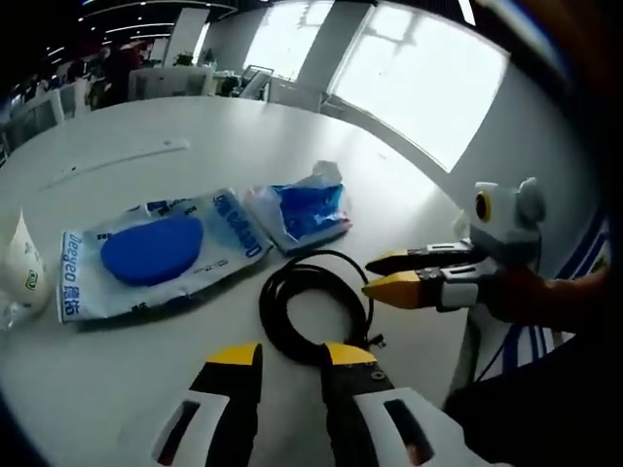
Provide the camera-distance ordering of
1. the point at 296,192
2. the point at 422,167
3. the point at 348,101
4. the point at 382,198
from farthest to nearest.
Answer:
the point at 348,101, the point at 422,167, the point at 382,198, the point at 296,192

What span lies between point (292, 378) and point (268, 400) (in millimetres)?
30

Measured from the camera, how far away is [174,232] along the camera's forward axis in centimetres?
18.9

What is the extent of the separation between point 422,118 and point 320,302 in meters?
2.21

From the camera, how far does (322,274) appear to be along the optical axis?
0.23 metres

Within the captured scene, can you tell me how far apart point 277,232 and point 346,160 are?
0.37 m

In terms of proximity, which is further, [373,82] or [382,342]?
[373,82]

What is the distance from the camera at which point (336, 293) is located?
8.89 inches

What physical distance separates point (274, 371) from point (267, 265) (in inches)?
4.34

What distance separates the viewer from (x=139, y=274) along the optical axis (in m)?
0.15

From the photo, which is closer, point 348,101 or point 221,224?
point 221,224

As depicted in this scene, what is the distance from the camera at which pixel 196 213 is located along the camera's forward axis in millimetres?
215

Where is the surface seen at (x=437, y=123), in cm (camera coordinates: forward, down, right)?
(140.1, -119.7, 131.3)

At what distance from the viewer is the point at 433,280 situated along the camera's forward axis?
129mm

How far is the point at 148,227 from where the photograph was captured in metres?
0.18

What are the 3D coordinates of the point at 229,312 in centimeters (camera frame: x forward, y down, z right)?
(17.3, 6.0, -6.6)

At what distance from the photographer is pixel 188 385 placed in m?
0.12
